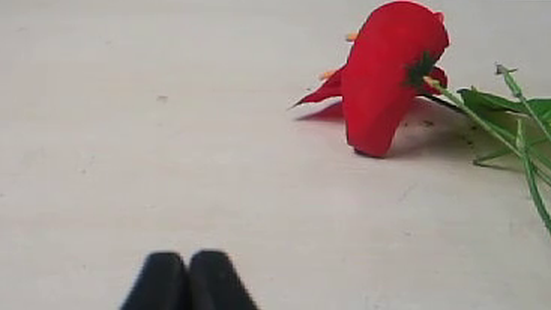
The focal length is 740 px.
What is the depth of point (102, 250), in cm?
37.9
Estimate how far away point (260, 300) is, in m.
0.352
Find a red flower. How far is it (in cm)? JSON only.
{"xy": [401, 39], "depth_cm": 41.5}
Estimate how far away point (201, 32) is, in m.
0.600
